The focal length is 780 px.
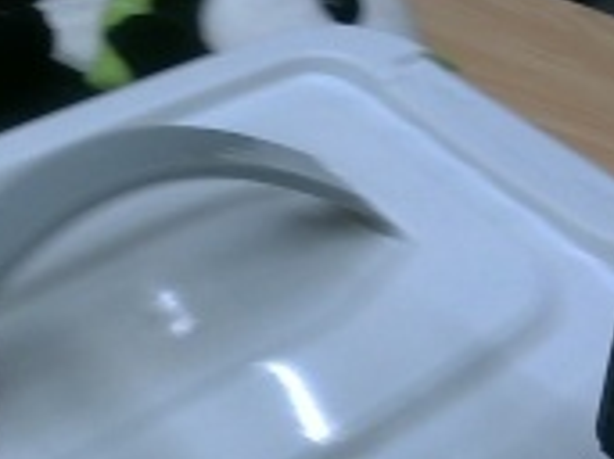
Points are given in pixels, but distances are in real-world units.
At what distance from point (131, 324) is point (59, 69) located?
0.174 metres

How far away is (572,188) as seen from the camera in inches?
7.96

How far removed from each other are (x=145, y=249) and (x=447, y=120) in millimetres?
93

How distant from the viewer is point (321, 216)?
0.193 m

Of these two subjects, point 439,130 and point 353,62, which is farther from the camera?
point 353,62

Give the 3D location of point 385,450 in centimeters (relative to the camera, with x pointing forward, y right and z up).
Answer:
(15.2, 1.5, -4.3)

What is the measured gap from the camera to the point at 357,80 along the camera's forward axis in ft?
0.787

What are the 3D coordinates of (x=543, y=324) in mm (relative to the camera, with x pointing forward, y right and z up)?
(176, 51, -21)

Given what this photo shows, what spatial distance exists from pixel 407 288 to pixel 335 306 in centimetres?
1.8

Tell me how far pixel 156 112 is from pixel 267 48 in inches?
1.69

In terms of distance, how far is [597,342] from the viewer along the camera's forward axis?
172mm

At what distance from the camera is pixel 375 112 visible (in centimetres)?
23.2

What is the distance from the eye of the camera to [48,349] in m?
0.163

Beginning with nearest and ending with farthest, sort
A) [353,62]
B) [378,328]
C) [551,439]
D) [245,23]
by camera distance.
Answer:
[551,439]
[378,328]
[353,62]
[245,23]

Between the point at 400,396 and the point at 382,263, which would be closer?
the point at 400,396

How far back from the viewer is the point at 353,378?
0.164 m

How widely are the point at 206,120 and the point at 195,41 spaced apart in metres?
0.107

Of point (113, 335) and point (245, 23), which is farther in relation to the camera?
point (245, 23)

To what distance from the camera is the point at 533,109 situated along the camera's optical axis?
0.450 m

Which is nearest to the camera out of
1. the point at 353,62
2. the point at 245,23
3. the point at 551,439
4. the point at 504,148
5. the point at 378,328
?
the point at 551,439

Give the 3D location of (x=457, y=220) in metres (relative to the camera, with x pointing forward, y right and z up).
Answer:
(0.200, 0.037, 0.002)

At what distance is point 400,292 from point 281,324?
0.029 m

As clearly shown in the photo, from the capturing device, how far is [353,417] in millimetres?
156
